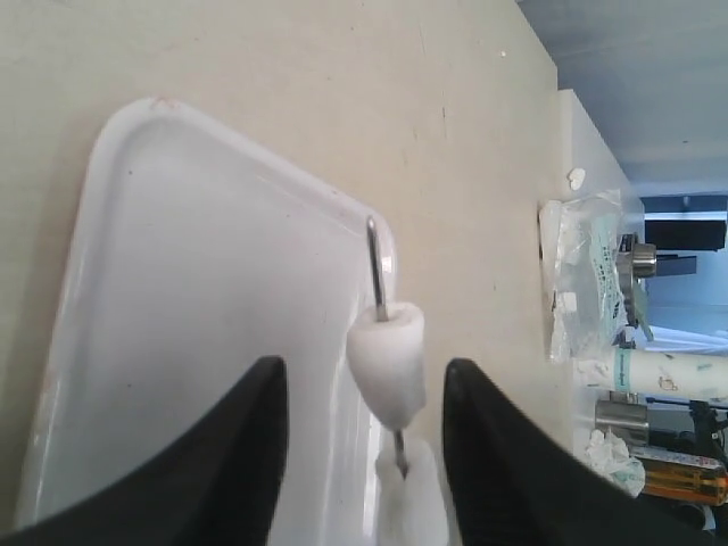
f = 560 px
nearer the camera, the spot at pixel (668, 377) or the spot at pixel (288, 242): spot at pixel (288, 242)
the spot at pixel (131, 478) depth (centimeters): 7
more remote of the spot at pixel (241, 137) and the spot at pixel (614, 117): spot at pixel (614, 117)
estimated depth of the spot at pixel (581, 306) (centimeters): 75
the spot at pixel (396, 49) depth (from camera) (centimeters): 36
